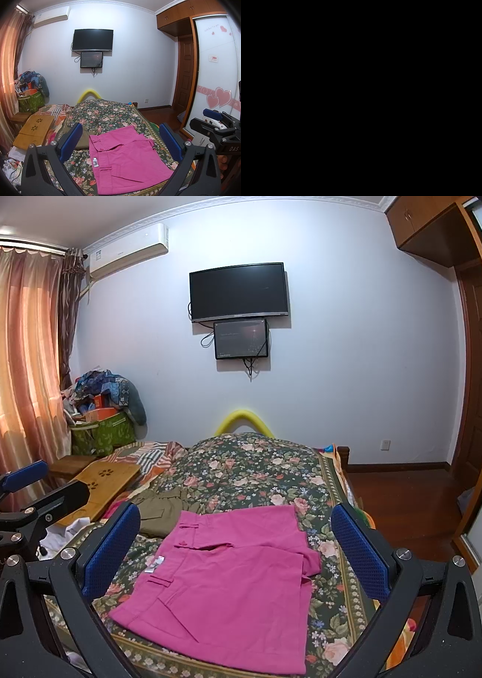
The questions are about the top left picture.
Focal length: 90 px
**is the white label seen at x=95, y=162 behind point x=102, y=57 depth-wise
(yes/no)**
no

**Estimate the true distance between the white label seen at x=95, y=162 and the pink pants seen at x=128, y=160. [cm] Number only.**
14

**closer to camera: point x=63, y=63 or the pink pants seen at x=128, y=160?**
pink pants seen at x=128, y=160

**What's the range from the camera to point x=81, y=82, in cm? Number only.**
162

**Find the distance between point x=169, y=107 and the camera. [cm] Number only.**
242

